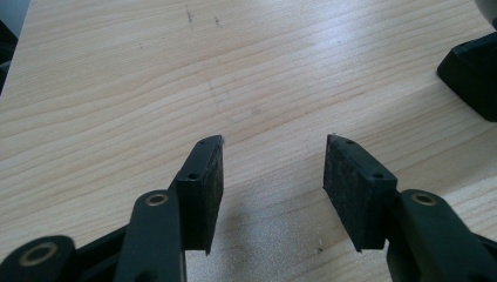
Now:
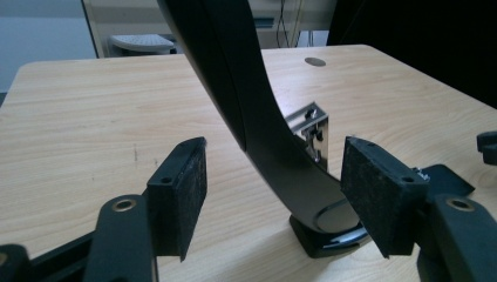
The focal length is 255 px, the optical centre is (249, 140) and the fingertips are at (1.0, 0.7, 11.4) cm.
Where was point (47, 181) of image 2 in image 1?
[90, 56]
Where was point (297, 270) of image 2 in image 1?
[468, 140]
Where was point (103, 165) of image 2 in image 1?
[151, 32]
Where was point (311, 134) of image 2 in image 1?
out of view
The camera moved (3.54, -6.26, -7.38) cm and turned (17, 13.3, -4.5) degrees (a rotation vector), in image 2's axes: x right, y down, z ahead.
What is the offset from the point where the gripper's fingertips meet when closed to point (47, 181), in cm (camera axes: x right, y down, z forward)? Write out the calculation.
In image 1: (90, 56)
Lens distortion: small
Without the rotation = (90, 56) rotated by (-17, -13.3, 4.5) degrees = (13, 111)
Shift in y = 111 - 181 = -70 px
Pixels from centre = 111 - 140 = -29 px
Depth = (focal length * move down - pixels from centre * move ahead) / shift = (255 * (-6.26) - (-29) * (-7.38)) / (-70) = (-1596.3 - 214.02) / (-70) = -1810.32 / (-70) = 25.9 cm
Right of the camera: about -20.7 cm
Down from the camera: about 4.2 cm
Offset = (right, down, depth) - fingertips = (-20.7, 4.2, 25.9) - (1.0, 0.7, 11.4) = (-21.7, 3.5, 14.5) cm
Between the fingers? no
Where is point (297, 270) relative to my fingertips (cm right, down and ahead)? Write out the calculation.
In image 1: (468, 140)
Lens distortion: small
Without the rotation = (468, 140) rotated by (-17, -13.3, 4.5) degrees = (385, 226)
Shift in x = 385 - 297 = 88 px
Pixels from centre = 385 - 249 = 136 px
Depth = (focal length * move right - pixels from centre * move ahead) / shift = (255 * 3.54 - 136 * (-7.38)) / 88 = (902.7 - (-1003.68)) / 88 = 1906.38 / 88 = 21.7 cm
Right of the camera = (x - centre x) * depth / focal length = (297 - 249) * 21.7 / 255 = 4.1 cm
Down from the camera = (y - centre y) * depth / focal length = (270 - 140) * 21.7 / 255 = 11.1 cm
Offset = (right, down, depth) - fingertips = (4.1, 11.1, 21.7) - (1.0, 0.7, 11.4) = (3.1, 10.4, 10.3) cm
Between the fingers? no
